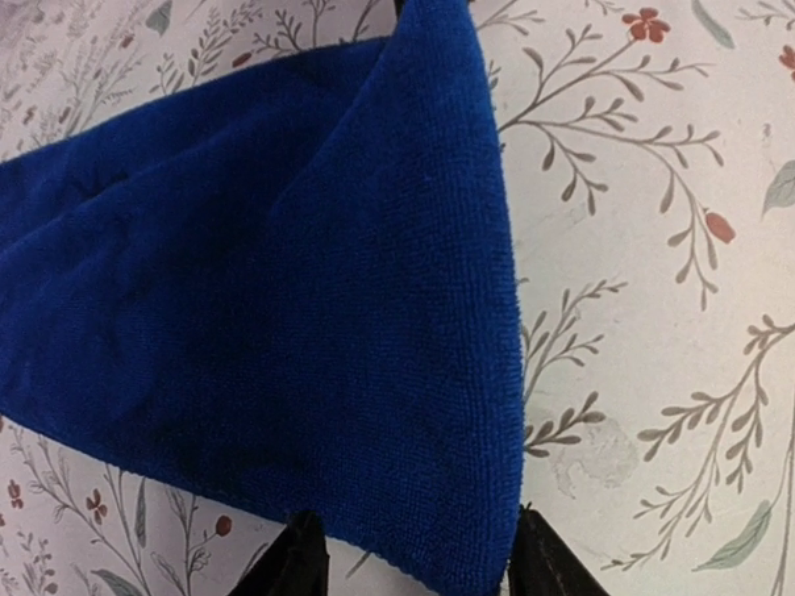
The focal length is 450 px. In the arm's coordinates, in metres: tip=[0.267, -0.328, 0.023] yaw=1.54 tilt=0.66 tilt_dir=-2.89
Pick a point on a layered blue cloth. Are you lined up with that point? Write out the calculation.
Layered blue cloth: at (258, 307)
Spot straight below the gripper: (420, 528)
Gap right in the image ≈ -0.049 m
Gap up in the image ≈ 0.056 m
Image right, in the arm's axes = (cos(yaw), sin(yaw)) = (cos(1.54), sin(1.54)) = (0.031, 1.000)
Image up, in the arm's axes = (-sin(yaw), cos(yaw)) = (-1.000, 0.031)
Move = gap right × image right + gap up × image up = -0.049 × (0.031, 1.000) + 0.056 × (-1.000, 0.031) = (-0.058, -0.047) m
New position = tip + move = (0.267, -0.328) + (-0.058, -0.047) = (0.209, -0.375) m
Distance to move = √((-0.058)² + (-0.047)²) = 0.075 m
Lined up (within 0.02 m)? 0.075 ≥ 0.02, so no
